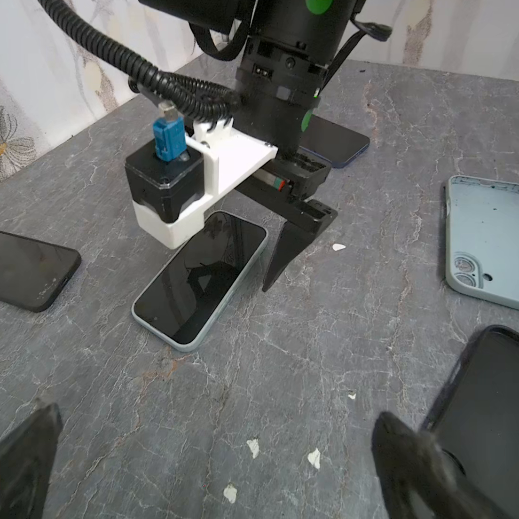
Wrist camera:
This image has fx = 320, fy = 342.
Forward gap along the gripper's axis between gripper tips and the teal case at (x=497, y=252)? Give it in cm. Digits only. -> 18.9
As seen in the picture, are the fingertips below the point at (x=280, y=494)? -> no
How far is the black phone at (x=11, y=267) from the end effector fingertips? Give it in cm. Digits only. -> 34.1
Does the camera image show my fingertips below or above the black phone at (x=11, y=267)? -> below
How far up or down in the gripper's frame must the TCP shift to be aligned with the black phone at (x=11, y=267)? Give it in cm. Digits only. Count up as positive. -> -9.3
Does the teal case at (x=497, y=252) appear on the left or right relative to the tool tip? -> right
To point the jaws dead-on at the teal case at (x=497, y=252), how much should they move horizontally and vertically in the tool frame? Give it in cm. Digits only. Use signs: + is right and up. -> (26.2, -5.0)
